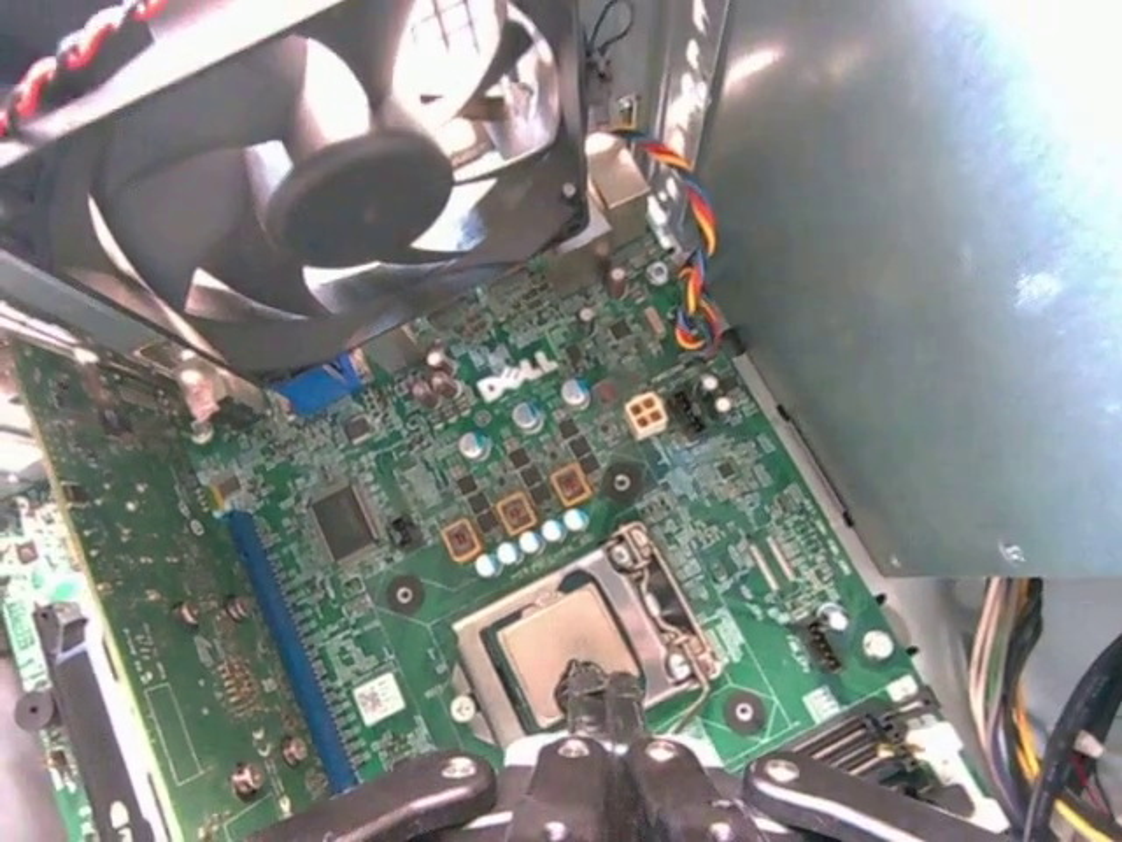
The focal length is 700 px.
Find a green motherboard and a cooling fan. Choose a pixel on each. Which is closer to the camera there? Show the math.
Green motherboard: at (477, 472), depth ~ 22.3 cm
Cooling fan: at (283, 206), depth ~ 12.2 cm
Compare the depths: 12.2 < 22.3
Answer: cooling fan
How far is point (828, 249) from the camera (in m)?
0.154
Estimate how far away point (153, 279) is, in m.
0.131
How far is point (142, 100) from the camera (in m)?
0.091
